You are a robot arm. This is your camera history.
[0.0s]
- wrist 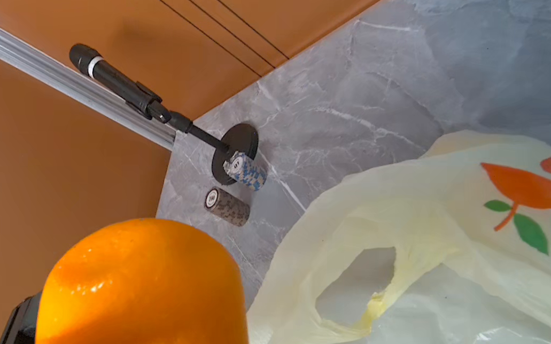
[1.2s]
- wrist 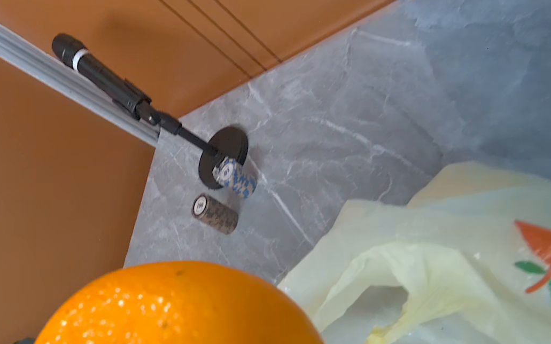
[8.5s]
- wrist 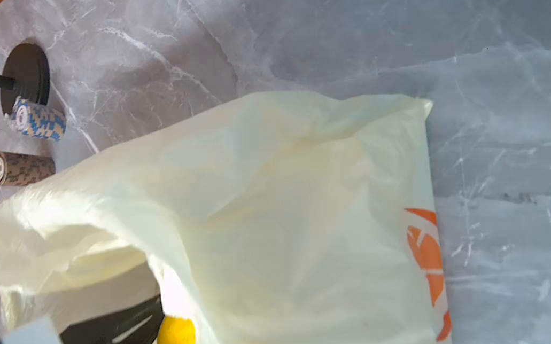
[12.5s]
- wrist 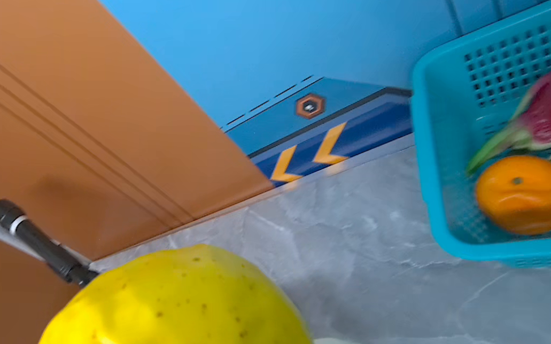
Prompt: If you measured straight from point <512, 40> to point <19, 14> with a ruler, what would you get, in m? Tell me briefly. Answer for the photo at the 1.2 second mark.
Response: Straight line: 0.766 m.

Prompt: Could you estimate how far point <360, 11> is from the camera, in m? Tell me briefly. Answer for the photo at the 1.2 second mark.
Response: I'd say 0.607 m.

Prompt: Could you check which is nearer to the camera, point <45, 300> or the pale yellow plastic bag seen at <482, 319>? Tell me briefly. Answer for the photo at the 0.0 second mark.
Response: That would be point <45, 300>.

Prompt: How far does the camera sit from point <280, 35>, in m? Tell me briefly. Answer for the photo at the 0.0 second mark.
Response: It's roughly 0.684 m from the lens.

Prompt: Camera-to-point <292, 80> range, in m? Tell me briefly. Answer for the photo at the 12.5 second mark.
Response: Around 0.543 m.

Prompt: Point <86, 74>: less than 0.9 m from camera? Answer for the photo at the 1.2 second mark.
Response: Yes.

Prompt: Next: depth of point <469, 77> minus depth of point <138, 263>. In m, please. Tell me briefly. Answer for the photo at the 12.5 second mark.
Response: The gap is 0.445 m.

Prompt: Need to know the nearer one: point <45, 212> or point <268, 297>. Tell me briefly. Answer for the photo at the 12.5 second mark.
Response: Point <268, 297>, it seems.

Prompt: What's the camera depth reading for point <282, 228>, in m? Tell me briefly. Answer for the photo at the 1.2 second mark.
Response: Point <282, 228> sits about 0.512 m away.

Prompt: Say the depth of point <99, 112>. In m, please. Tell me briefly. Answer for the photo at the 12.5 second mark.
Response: I'd estimate 0.554 m.

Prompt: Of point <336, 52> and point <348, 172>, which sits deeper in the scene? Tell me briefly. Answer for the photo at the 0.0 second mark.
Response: Point <336, 52>, I'd say.

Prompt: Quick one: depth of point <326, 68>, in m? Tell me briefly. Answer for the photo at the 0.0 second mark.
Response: It's about 0.605 m away.

